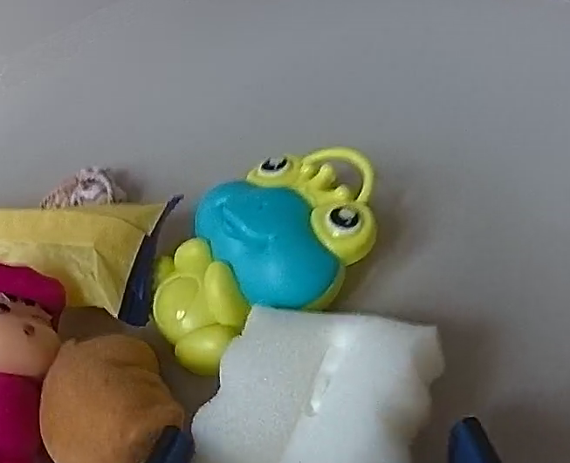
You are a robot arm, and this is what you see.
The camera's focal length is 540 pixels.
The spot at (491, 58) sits 0.262 metres from the camera.
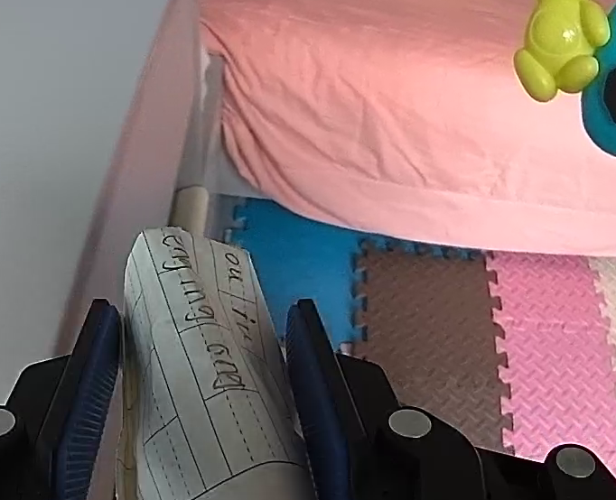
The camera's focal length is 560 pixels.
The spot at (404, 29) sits 0.840 metres from the camera.
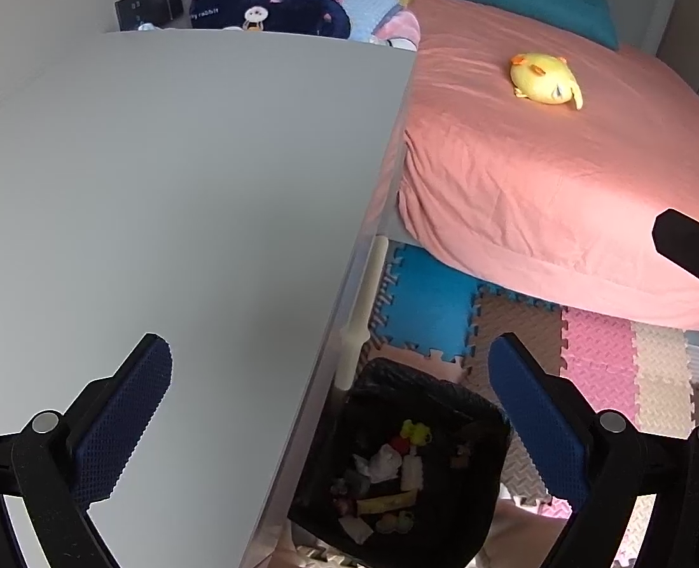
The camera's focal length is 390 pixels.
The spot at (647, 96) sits 1.070 metres from the camera.
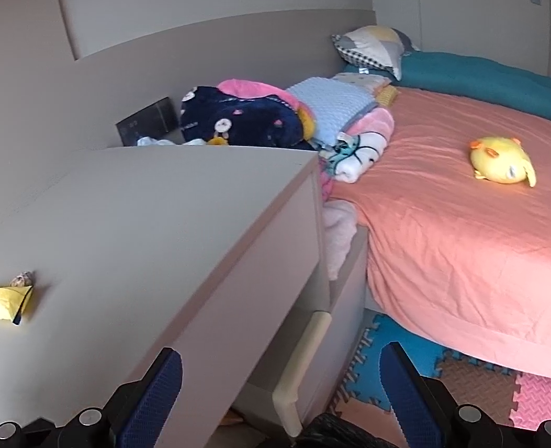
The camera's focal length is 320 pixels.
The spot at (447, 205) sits 0.727 metres from the camera.
